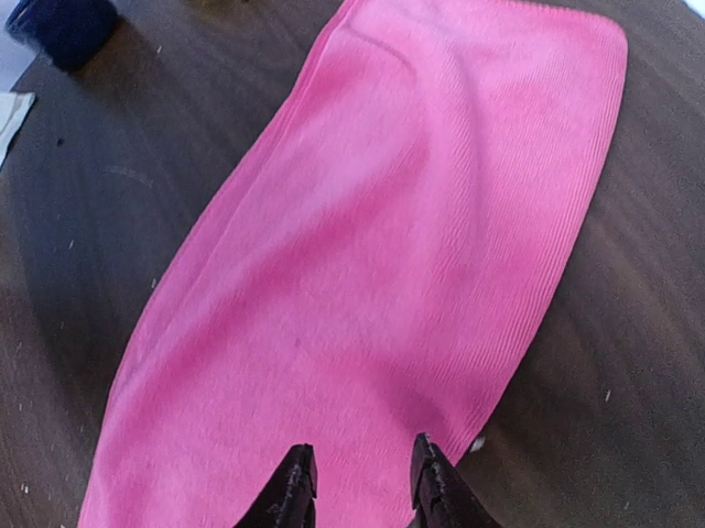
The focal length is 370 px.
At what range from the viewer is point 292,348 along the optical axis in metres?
0.141

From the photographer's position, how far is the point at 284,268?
0.152 metres

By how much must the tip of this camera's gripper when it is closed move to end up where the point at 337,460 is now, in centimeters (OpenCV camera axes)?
(-0.9, 1.9, 3.4)

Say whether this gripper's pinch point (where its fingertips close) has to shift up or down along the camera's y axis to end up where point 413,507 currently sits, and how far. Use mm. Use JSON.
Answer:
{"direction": "down", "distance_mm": 23}

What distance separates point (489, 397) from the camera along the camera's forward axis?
124 mm

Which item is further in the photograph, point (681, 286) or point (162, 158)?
point (162, 158)

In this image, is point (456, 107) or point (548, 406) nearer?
point (548, 406)

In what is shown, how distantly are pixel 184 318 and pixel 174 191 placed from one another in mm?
69

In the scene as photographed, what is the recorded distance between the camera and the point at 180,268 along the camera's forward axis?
0.537ft

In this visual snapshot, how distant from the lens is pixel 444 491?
6.6 cm

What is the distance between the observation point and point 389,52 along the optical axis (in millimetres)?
169

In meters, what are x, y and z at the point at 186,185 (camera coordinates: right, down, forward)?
(-0.089, -0.040, 0.177)

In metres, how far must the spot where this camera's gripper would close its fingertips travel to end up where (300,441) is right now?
0.048

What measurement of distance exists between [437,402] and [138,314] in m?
0.148

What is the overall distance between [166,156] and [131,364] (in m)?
0.114

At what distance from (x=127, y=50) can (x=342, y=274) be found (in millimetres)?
273

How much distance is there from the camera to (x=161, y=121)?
0.195 metres

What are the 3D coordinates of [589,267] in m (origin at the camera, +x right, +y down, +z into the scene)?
(0.090, 0.002, 0.126)

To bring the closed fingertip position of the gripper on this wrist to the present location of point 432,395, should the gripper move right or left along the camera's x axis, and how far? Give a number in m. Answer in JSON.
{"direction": "right", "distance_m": 0.025}

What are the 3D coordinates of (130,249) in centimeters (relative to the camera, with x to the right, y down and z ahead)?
(-12.3, -0.7, 17.7)

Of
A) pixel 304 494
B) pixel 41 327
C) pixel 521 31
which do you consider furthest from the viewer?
pixel 41 327

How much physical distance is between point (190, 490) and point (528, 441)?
143 mm

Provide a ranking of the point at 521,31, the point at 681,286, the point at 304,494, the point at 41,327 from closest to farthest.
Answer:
the point at 304,494, the point at 681,286, the point at 521,31, the point at 41,327

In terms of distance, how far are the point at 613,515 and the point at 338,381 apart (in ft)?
0.416

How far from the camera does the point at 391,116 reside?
160mm

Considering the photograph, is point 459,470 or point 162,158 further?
point 162,158

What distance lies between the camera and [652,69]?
0.136m
